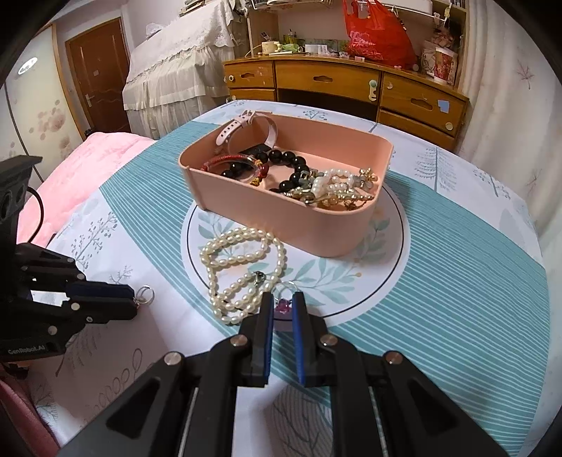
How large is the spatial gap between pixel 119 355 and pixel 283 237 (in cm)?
16.3

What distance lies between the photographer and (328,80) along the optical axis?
0.700m

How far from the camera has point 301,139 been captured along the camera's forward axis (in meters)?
0.228

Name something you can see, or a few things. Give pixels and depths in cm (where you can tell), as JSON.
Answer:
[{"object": "wooden dresser", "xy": [351, 84], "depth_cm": 66.0}, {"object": "purple stone", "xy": [285, 304], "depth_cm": 13.1}, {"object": "pink bedcover", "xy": [70, 176]}, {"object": "white pearl necklace", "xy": [242, 253]}, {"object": "pink tray", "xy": [281, 225], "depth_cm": 15.0}]

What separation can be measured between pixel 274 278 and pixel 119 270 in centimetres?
14.9

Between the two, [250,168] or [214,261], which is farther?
[250,168]

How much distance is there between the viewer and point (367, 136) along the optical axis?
7.23 inches

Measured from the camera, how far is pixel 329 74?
2.208ft

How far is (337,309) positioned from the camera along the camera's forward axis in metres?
0.131

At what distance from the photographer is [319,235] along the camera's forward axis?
13.8cm

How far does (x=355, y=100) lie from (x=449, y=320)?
0.894 meters

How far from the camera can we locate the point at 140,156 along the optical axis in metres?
0.305

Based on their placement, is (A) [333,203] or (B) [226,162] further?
(B) [226,162]

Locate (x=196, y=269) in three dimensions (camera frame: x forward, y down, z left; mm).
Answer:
(157, 21, 66)

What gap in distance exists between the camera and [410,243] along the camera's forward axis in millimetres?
157

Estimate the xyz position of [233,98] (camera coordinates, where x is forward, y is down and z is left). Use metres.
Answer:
(1.013, -0.824, 0.281)

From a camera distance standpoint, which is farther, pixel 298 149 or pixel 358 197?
pixel 298 149

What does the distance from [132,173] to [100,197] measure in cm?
6.6
